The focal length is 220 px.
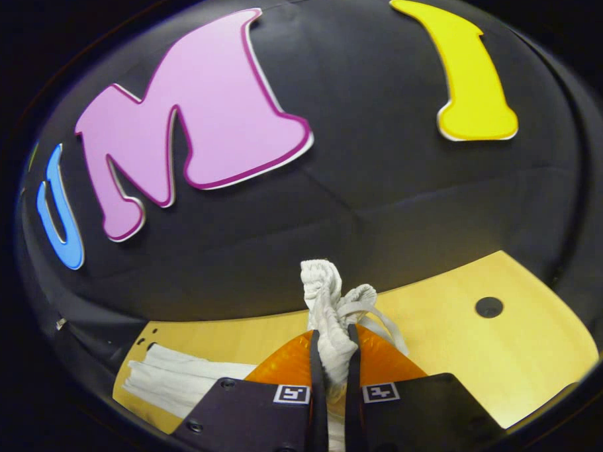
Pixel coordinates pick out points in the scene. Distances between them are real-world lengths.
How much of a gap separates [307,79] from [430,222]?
1.164 ft

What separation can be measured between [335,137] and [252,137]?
117 mm

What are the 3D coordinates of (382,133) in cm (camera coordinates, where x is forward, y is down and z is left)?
(26.7, -15.7, -11.4)

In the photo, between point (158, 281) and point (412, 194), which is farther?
point (158, 281)

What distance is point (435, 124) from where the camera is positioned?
24.8 centimetres

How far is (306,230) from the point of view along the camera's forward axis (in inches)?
14.75

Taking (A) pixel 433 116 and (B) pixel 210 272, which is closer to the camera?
(A) pixel 433 116

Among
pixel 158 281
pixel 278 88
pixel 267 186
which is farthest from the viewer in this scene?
pixel 158 281

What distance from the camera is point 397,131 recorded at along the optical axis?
0.864 ft

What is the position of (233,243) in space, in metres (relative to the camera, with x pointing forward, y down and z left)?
(0.391, 0.036, 0.131)

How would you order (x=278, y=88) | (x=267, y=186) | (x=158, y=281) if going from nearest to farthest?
(x=278, y=88), (x=267, y=186), (x=158, y=281)

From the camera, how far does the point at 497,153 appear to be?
25.4 centimetres

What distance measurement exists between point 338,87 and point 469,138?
23.9 centimetres

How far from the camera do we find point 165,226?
364 mm

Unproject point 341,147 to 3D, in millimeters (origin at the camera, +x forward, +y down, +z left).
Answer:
(284, -130, -55)

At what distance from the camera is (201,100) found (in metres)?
0.233

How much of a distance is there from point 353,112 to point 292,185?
0.155m

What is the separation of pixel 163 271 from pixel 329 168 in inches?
18.54

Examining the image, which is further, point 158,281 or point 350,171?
point 158,281

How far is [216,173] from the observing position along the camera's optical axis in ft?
0.989

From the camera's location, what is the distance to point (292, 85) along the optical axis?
232mm

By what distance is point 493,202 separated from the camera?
0.315 metres

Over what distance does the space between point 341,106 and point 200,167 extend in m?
0.231
